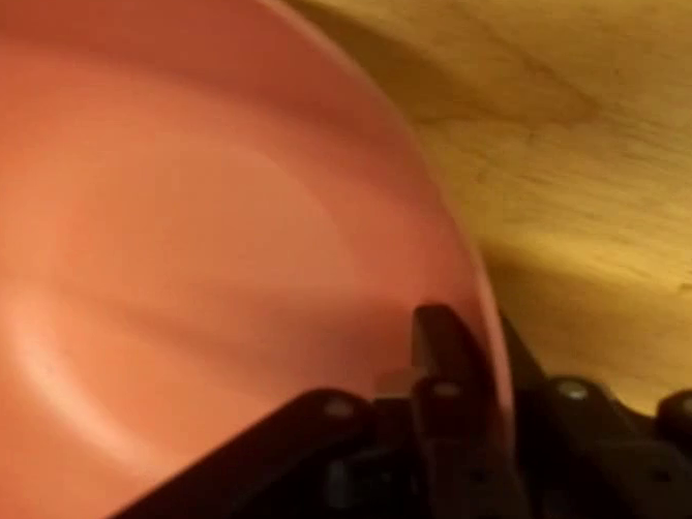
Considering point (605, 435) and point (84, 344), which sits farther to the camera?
point (84, 344)

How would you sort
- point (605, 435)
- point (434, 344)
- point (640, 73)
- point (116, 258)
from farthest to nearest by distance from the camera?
1. point (116, 258)
2. point (640, 73)
3. point (434, 344)
4. point (605, 435)

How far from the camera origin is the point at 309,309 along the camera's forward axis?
19.5cm

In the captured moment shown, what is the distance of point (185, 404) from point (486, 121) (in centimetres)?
11.1

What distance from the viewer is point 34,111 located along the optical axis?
0.180 meters

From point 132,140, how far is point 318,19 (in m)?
0.054

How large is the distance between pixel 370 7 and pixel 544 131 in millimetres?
49

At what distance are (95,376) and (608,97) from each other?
15.1 centimetres

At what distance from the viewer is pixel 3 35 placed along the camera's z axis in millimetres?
160

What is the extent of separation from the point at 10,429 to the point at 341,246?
0.342ft

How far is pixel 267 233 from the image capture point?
191 millimetres

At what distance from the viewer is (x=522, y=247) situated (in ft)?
0.611

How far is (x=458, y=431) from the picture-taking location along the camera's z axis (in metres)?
0.112

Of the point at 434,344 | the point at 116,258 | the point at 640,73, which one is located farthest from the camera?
the point at 116,258

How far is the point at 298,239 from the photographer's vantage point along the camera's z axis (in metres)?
0.190

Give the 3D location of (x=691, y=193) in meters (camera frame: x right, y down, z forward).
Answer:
(0.079, -0.015, 0.176)

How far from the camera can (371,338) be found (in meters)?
0.192

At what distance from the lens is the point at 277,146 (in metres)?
0.180

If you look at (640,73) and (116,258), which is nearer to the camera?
(640,73)

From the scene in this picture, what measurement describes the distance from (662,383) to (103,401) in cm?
14.9

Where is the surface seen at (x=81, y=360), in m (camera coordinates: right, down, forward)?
(-0.074, 0.028, 0.210)

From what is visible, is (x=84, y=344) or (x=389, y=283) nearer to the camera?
(x=389, y=283)

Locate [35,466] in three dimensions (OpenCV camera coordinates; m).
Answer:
(-0.085, 0.057, 0.204)
